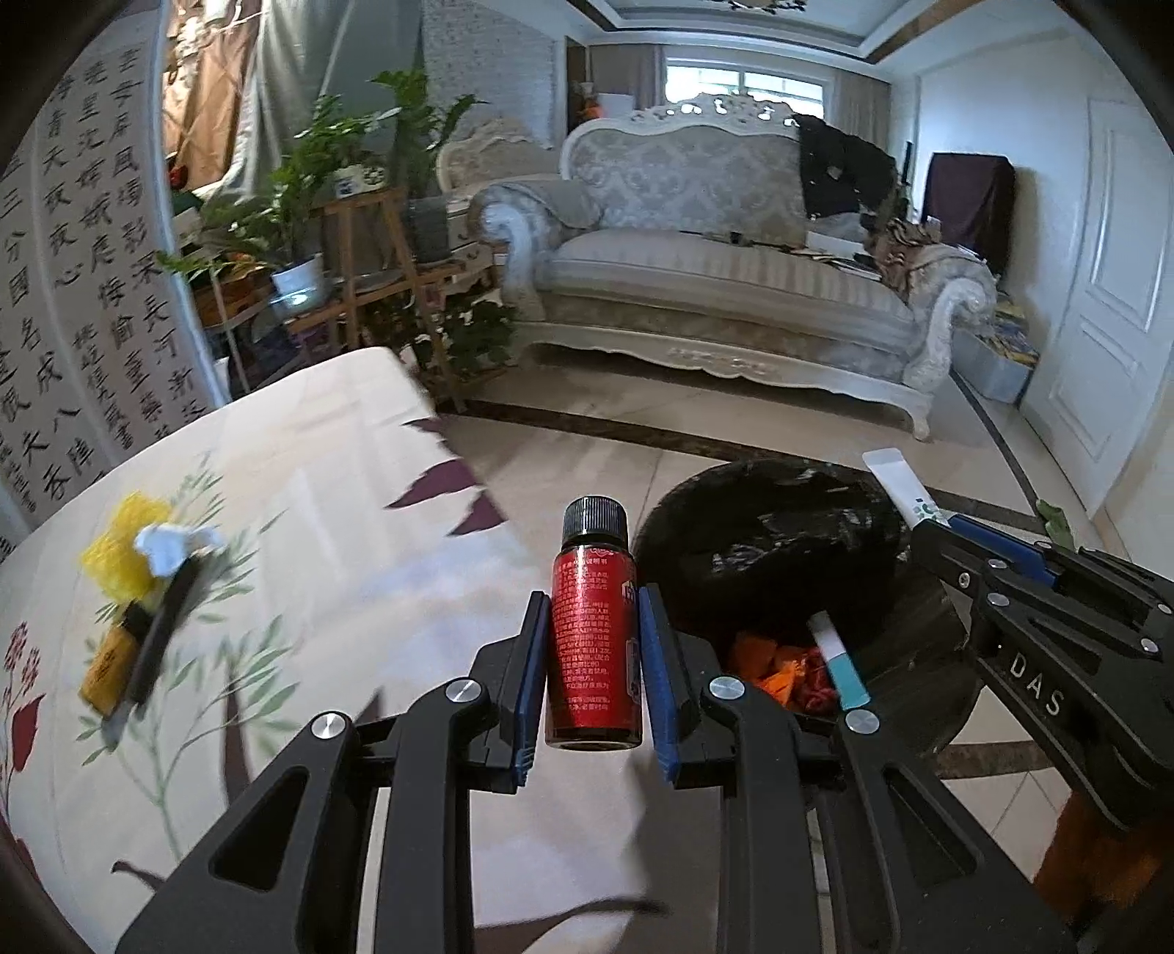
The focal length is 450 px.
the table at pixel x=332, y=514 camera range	22 centimetres
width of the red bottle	2 centimetres
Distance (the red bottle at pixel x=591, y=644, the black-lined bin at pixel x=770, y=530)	27 centimetres
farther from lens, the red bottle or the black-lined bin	the black-lined bin
